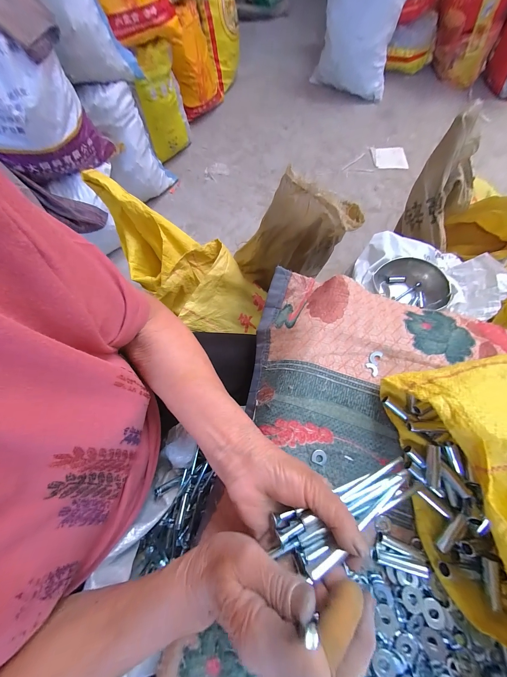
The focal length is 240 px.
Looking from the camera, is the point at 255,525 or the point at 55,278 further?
the point at 255,525

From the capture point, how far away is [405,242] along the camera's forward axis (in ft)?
1.929

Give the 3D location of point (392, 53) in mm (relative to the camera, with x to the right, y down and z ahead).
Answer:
(687, -1412, 1173)

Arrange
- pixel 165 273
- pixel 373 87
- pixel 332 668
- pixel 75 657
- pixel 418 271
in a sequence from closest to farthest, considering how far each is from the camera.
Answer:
pixel 332 668, pixel 75 657, pixel 418 271, pixel 165 273, pixel 373 87

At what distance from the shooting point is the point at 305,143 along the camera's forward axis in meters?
1.162

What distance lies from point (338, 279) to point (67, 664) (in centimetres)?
47.5

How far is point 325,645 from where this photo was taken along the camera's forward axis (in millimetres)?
132

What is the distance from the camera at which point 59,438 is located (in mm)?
175

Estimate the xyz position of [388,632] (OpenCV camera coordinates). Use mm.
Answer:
(123, 267, 215)

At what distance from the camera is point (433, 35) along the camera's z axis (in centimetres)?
113.1

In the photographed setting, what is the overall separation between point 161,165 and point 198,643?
1.301m

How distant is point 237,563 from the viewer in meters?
0.177

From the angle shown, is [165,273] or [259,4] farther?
[259,4]

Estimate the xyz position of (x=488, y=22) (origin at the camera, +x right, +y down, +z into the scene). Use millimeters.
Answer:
(1022, -1371, 1031)

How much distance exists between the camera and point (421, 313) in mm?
352

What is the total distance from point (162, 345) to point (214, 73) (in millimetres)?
1439

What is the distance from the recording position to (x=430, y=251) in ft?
1.885

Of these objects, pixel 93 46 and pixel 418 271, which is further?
pixel 93 46

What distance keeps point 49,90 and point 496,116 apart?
1.774 meters

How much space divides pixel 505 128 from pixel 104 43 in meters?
1.634

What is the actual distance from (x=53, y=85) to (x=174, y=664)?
1029 millimetres

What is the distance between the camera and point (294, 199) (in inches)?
16.98

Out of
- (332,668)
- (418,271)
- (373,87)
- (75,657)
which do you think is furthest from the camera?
(373,87)
